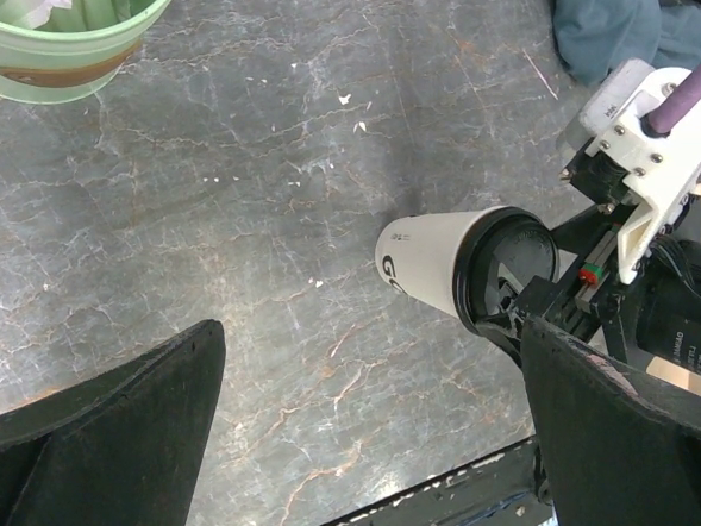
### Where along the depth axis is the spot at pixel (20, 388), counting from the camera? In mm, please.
312 millimetres.

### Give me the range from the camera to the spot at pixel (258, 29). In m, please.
0.357 metres.

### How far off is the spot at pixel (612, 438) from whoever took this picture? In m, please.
0.089 metres.

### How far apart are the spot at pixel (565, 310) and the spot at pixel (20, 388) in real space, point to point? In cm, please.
30.8 centimetres.

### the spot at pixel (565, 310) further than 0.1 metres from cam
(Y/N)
Y.

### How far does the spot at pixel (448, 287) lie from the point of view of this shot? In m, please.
0.330 metres.

